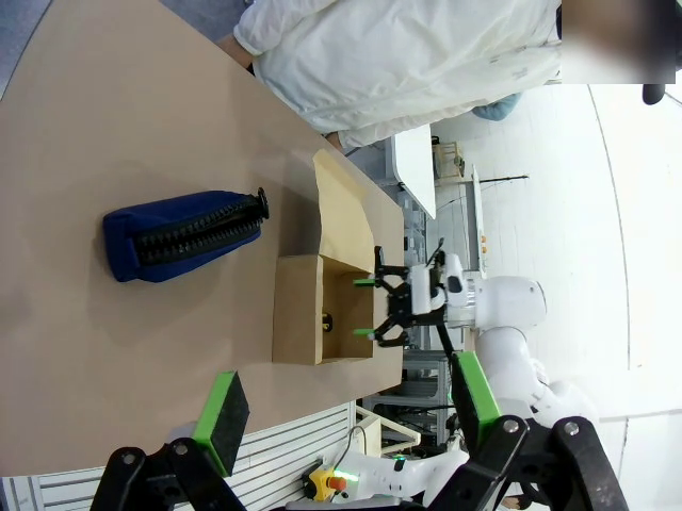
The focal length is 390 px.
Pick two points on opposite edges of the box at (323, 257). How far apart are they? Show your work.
True size ≈ 42.2 cm
Endpoints: (323, 150), (323, 363)
Size in the image = 363 - 150 = 213 px
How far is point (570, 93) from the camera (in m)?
4.010
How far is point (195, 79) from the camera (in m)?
0.489
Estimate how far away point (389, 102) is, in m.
0.730
